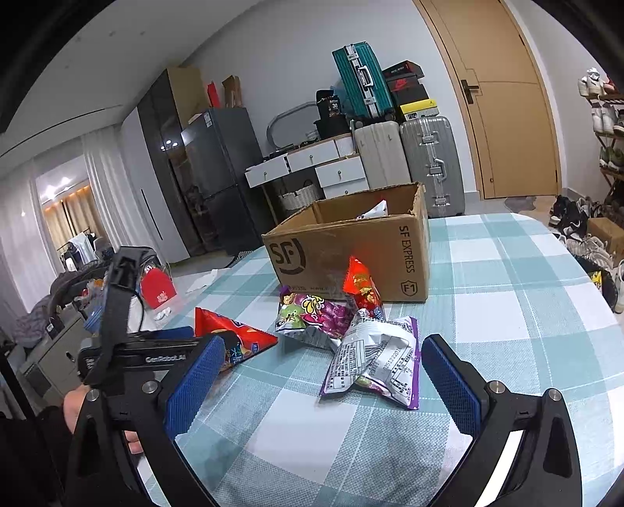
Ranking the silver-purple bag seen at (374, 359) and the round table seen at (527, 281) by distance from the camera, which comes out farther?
round table

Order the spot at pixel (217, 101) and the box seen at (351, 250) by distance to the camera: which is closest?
box seen at (351, 250)

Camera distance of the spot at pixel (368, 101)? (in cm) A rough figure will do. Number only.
147

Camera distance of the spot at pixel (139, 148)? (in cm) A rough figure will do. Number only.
247

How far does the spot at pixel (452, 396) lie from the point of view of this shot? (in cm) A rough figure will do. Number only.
7

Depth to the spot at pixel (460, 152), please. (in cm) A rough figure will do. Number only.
176

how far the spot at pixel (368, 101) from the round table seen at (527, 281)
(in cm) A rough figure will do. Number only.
180

